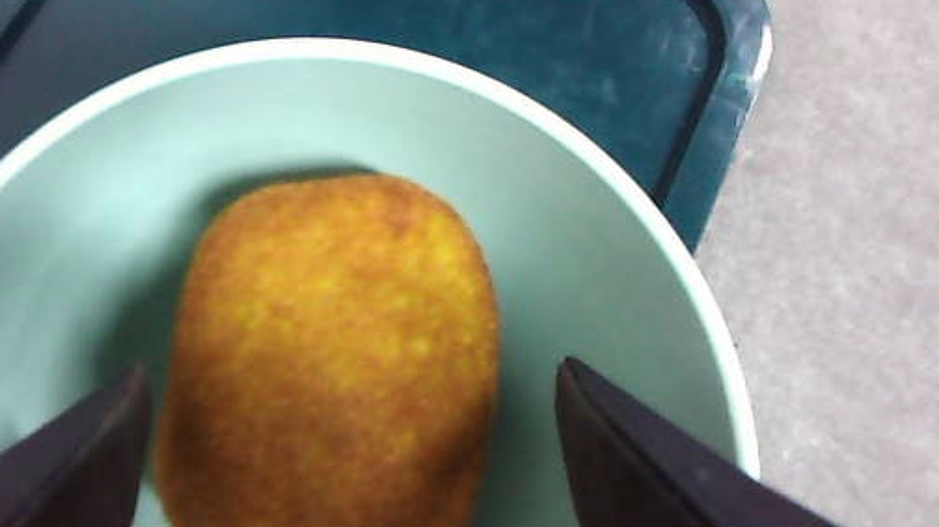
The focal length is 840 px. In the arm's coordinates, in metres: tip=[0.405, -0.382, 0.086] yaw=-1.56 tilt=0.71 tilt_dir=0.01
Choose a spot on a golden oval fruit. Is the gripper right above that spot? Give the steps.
Golden oval fruit: at (328, 391)
Spot straight below the gripper: (363, 392)
Offset right in the image ≈ -0.006 m
Offset up in the image ≈ 0.000 m
Image right, in the arm's axes = (cos(yaw), sin(yaw)) = (cos(-1.56), sin(-1.56)) = (0.011, -1.000)
Image up, in the arm's axes = (-sin(yaw), cos(yaw)) = (1.000, 0.011)
Move = offset right · image right + offset up · image up = -0.006 · (0.011, -1.000) + 0.000 · (1.000, 0.011) = (0.000, 0.006) m
Target = tip + move = (0.405, -0.382) + (0.000, 0.006) = (0.405, -0.376) m
Length of the move = √(0.000² + 0.006²) = 0.006 m
Lined up (within 0.02 m)? 0.006 < 0.02, so yes
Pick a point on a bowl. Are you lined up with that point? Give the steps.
Bowl: at (585, 241)
Spot straight below the gripper: (363, 392)
Offset right in the image ≈ 0.035 m
Offset up in the image ≈ 0.023 m
Image right, in the arm's axes = (cos(yaw), sin(yaw)) = (cos(-1.56), sin(-1.56)) = (0.011, -1.000)
Image up, in the arm's axes = (-sin(yaw), cos(yaw)) = (1.000, 0.011)
Move = offset right · image right + offset up · image up = 0.035 · (0.011, -1.000) + 0.023 · (1.000, 0.011) = (0.023, -0.035) m
Target = tip + move = (0.405, -0.382) + (0.023, -0.035) = (0.428, -0.417) m
Length of the move = √(0.023² + (-0.035)²) = 0.042 m
Lined up (within 0.02 m)? 0.042 ≥ 0.02, so no
